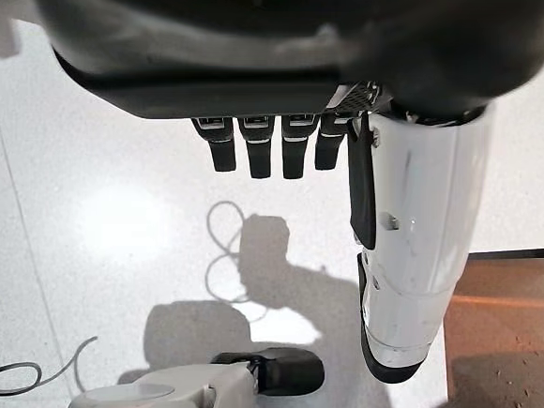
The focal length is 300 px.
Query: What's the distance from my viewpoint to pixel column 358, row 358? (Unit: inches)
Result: Close to 19.7 inches.
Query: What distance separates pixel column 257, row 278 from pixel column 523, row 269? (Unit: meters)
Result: Roughly 0.462 meters.
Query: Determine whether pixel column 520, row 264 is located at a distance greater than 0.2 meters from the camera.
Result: yes
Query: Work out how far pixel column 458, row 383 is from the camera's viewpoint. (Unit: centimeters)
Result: Estimated at 47.5 centimeters.
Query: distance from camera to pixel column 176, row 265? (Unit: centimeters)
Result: Looks like 54.4 centimeters.
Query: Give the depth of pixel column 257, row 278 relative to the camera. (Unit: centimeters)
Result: Around 53.7 centimeters.
